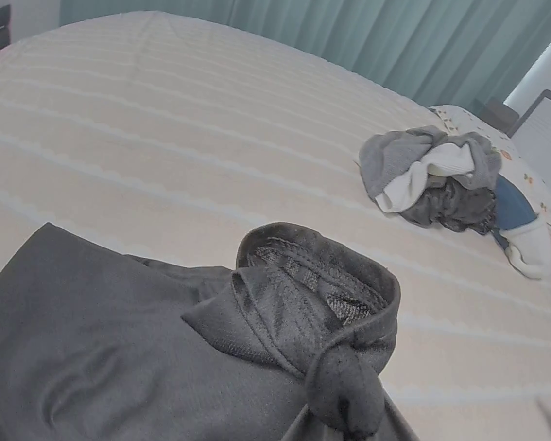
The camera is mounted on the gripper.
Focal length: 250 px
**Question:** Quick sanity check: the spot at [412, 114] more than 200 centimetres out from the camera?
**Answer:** no

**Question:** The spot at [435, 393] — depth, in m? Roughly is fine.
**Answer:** around 0.16 metres

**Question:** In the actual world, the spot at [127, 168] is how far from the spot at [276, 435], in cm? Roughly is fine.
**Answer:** around 30 centimetres

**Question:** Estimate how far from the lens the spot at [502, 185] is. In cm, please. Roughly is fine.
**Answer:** around 35 centimetres

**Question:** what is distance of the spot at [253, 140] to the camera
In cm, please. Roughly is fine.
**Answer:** around 38 centimetres

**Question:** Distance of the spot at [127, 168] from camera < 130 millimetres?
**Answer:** no

